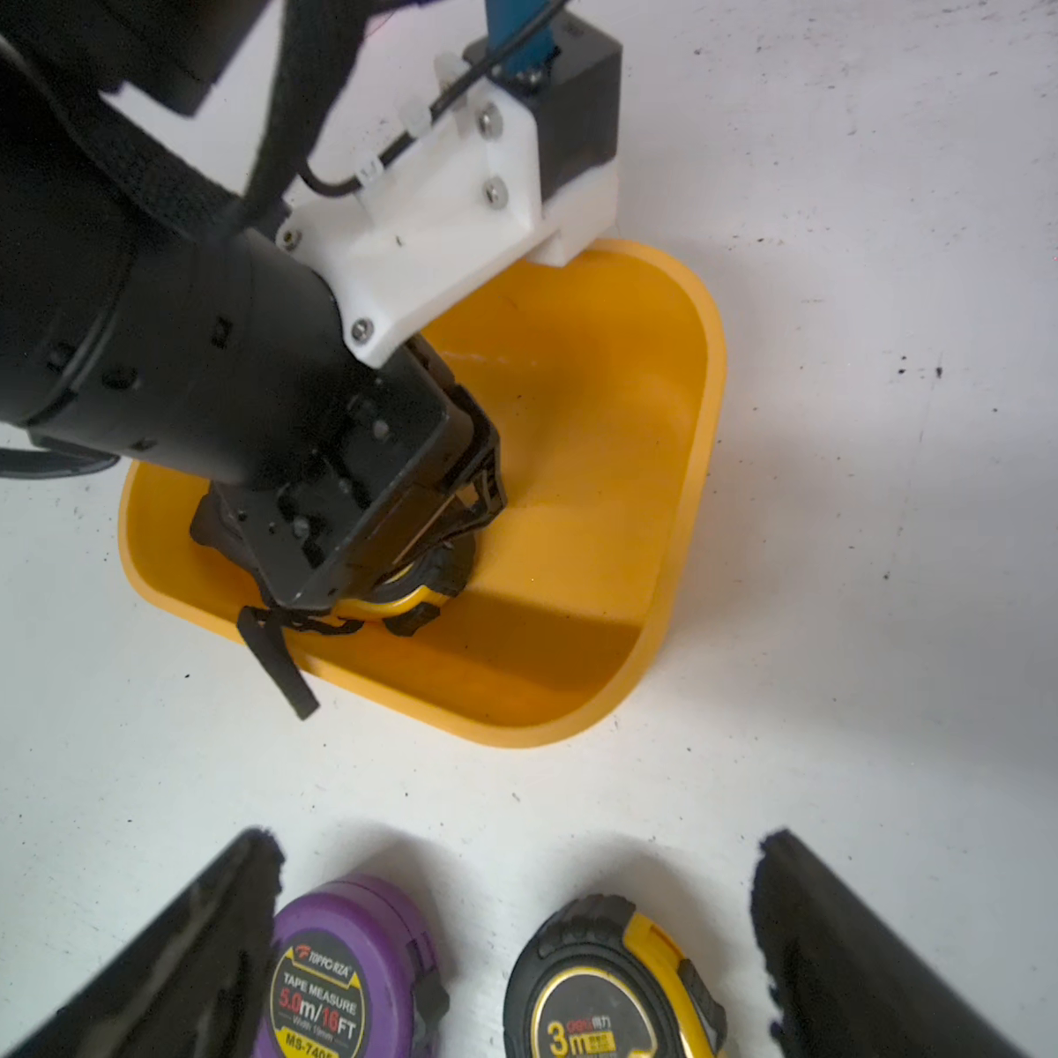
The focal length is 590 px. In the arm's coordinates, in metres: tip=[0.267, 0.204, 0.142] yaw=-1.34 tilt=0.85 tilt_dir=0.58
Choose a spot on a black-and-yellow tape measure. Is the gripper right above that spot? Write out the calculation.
Black-and-yellow tape measure: pixel (607, 989)
Where the gripper would land: (641, 794)
Gap right in the image ≈ -0.008 m
Gap up in the image ≈ -0.046 m
Image right, in the arm's axes = (cos(yaw), sin(yaw)) = (cos(-1.34), sin(-1.34)) = (0.229, -0.973)
Image up, in the arm's axes = (-sin(yaw), cos(yaw)) = (0.973, 0.229)
Move = gap right × image right + gap up × image up = -0.008 × (0.229, -0.973) + (-0.046) × (0.973, 0.229) = (-0.047, -0.003) m
Target = tip + move = (0.267, 0.204) + (-0.047, -0.003) = (0.220, 0.201) m
Length of the move = √((-0.047)² + (-0.003)²) = 0.047 m
Lined up (within 0.02 m)? 0.047 ≥ 0.02, so no
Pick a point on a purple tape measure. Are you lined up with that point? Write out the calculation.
Purple tape measure: pixel (360, 1001)
Where the gripper would land: (641, 794)
Gap right in the image ≈ -0.093 m
Gap up in the image ≈ -0.061 m
Image right, in the arm's axes = (cos(yaw), sin(yaw)) = (cos(-1.34), sin(-1.34)) = (0.229, -0.973)
Image up, in the arm's axes = (-sin(yaw), cos(yaw)) = (0.973, 0.229)
Move = gap right × image right + gap up × image up = -0.093 × (0.229, -0.973) + (-0.061) × (0.973, 0.229) = (-0.081, 0.077) m
Target = tip + move = (0.267, 0.204) + (-0.081, 0.077) = (0.186, 0.281) m
Length of the move = √((-0.081)² + 0.077²) = 0.112 m
Lined up (within 0.02 m)? 0.112 ≥ 0.02, so no
